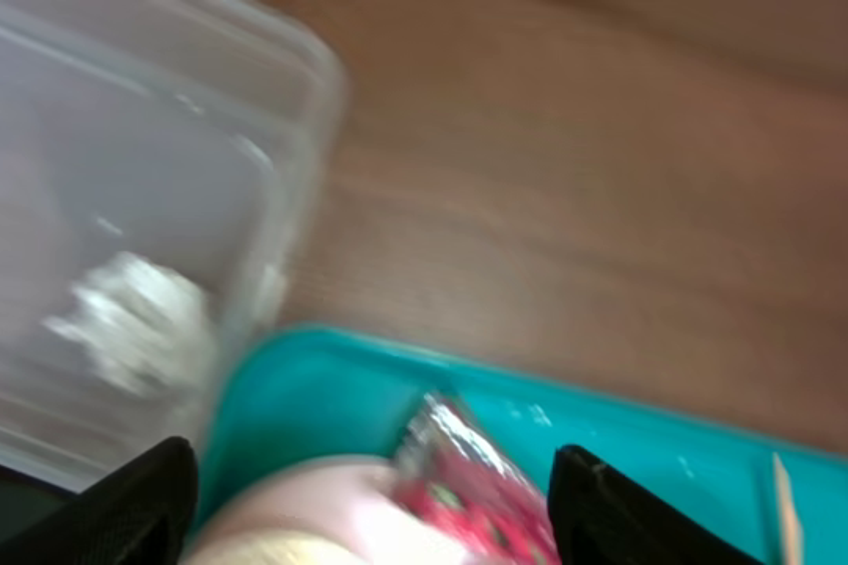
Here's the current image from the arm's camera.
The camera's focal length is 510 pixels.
Tell me if the red wrapper is further right than the fingers.
Yes
Would the hand remain short of the red wrapper following a 2 inches forward move along its axis?
Yes
